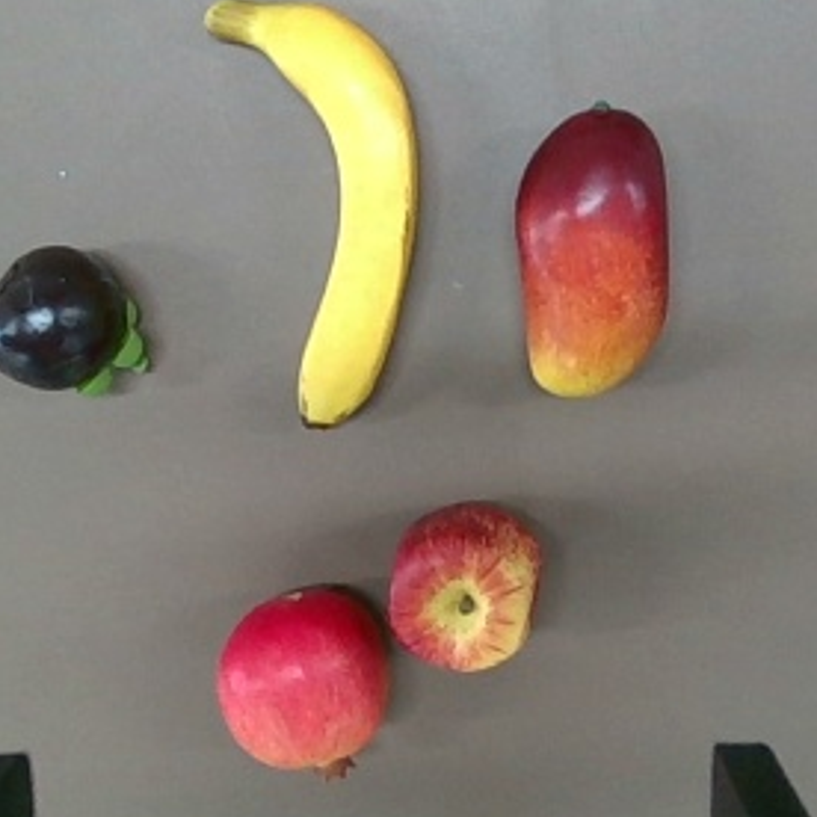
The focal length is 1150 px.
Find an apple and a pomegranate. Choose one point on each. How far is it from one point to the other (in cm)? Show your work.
Apple: pixel (466, 563), depth ~ 48.1 cm
Pomegranate: pixel (309, 661), depth ~ 49.1 cm
Difference across the image ~ 8.0 cm
Depth difference = 49.1 - 48.1 = 1.0 cm
Distance = sqrt(difference across the image**2 + depth difference**2) = sqrt(8.0**2 + 1.0**2) = 8.1 cm
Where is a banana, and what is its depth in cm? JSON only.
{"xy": [315, 45], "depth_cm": 47.5}
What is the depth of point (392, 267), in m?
0.48
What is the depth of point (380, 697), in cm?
51.2
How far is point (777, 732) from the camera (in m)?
0.55
